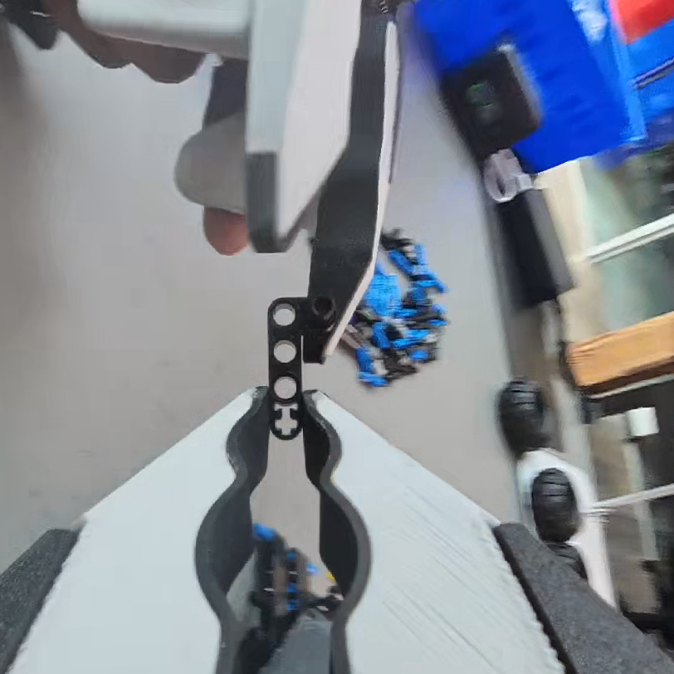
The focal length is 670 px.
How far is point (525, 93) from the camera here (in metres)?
0.585

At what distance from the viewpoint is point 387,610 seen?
0.077 metres

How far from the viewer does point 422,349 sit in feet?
1.389

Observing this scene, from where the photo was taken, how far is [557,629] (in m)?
0.076

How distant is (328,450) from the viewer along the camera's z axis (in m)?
0.120

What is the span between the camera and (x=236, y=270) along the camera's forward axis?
12.03 inches

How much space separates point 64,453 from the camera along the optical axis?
0.201 metres
